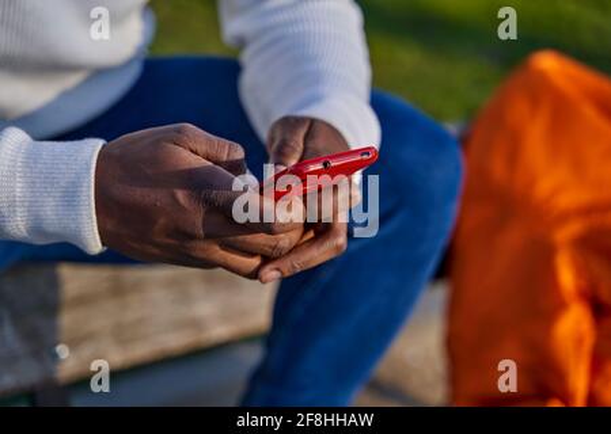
Q1. How far is the spot at (29, 185) to the red smartphone at pixel (323, 168)? Tell me briefly.
A1. They're about 0.21 m apart.

Q2. At what distance from the camera does the spot at (29, 185) appear? Tell me briefly.
A2. About 1.04 m from the camera.

Q3. Would the spot at (27, 114) be farther from the viewpoint than the red smartphone?
A3. Yes

Q4. How far is the spot at (403, 224) from me, looking through this camera? Tell me briefly.
A4. The spot at (403, 224) sits about 1.34 m away.

